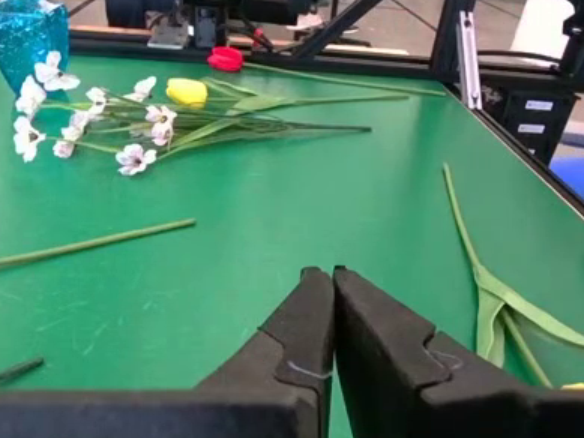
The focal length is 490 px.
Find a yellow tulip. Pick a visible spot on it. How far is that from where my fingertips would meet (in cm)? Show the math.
Where the fingertips would meet: at (336, 288), depth ≈ 11.0 cm
Yellow tulip: at (185, 89), depth ≈ 52.8 cm
Forward = object depth - fingertip depth = 52.8 - 11.0 = 41.8 cm
Right of the fingertips ≈ -12.5 cm
Down from the fingertips ≈ -14.4 cm
Straight-line distance = √(forward² + right² + down²) = √(41.8² + (-12.5)² + (-14.4)²) = 45.9 cm
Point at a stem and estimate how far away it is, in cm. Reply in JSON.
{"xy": [51, 252], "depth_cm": 31.8}
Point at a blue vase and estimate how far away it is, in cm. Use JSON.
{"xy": [24, 20], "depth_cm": 48.4}
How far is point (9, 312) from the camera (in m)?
0.275
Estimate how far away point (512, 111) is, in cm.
78.5
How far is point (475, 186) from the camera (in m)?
0.463
